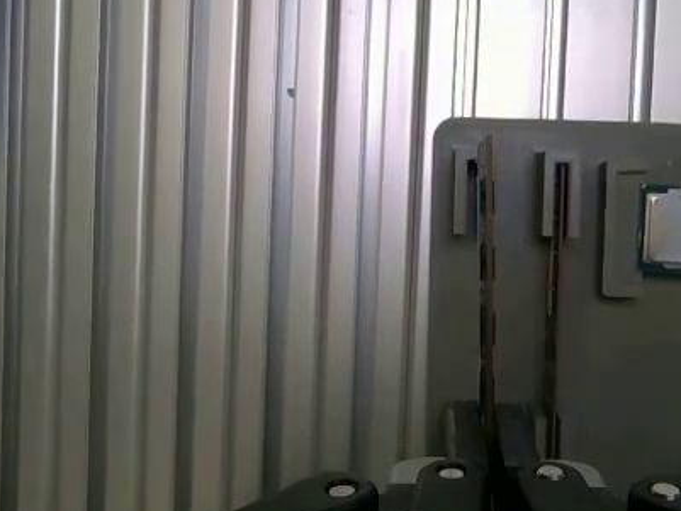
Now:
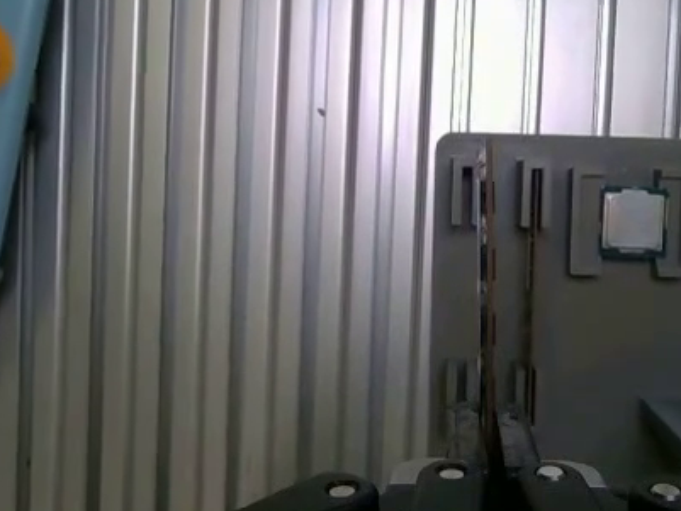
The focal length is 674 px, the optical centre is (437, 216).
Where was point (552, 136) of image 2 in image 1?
[580, 122]
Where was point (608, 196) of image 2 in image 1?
[651, 197]
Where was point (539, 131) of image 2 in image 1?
[562, 117]
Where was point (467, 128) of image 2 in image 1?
[473, 112]
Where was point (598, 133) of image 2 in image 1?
[636, 119]
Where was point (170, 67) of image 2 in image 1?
[103, 35]
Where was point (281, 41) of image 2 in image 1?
[240, 3]
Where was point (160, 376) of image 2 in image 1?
[90, 419]
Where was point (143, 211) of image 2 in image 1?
[68, 214]
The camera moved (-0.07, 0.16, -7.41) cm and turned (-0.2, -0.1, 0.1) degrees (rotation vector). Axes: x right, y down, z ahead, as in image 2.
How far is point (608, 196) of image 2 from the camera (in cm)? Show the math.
Same point in image 1: (651, 197)
Lens distortion: small
Corrected for the turn = (651, 197) rotated by (0.2, 0.1, -0.1) degrees = (652, 194)
Shift in x = 652 - 608 = 44 px
Pixels from centre = 652 - 437 = 215 px
Depth = (focal length * move right - pixels from centre * move ahead) / shift = (674 * (-0.07) - 215 * (-7.41)) / 44 = (-47.18 - (-1593.15)) / 44 = 1545.97 / 44 = 35.1 cm
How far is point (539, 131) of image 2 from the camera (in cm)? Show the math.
Same point in image 1: (562, 117)
Lens distortion: small
Corrected for the turn = (562, 117) rotated by (0.2, 0.1, -0.1) degrees = (563, 114)
Shift in x = 563 - 539 = 24 px
Pixels from centre = 563 - 437 = 126 px
Depth = (focal length * move right - pixels from centre * move ahead) / shift = (674 * (-0.07) - 126 * (-7.41)) / 24 = (-47.18 - (-933.66)) / 24 = 886.48 / 24 = 36.9 cm
